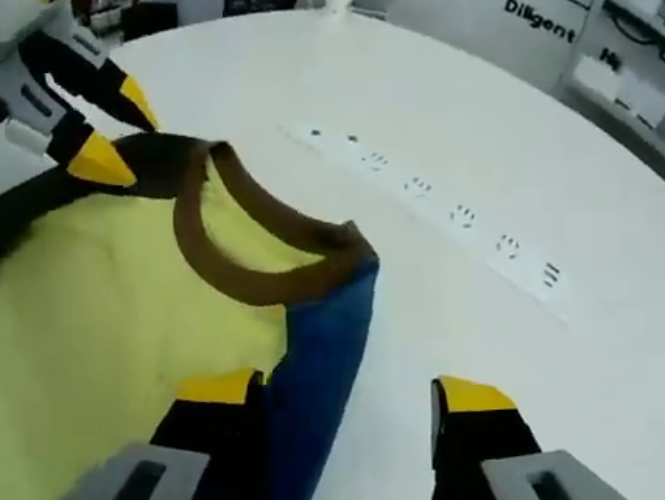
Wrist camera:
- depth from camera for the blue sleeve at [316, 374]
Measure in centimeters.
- 12.7cm
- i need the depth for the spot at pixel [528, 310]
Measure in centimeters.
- 18.7cm
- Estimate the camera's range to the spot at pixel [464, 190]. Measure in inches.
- 10.2in
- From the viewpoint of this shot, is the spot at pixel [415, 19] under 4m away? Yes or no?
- yes
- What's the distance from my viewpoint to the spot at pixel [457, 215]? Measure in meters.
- 0.235m
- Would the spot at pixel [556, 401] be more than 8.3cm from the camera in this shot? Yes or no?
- yes
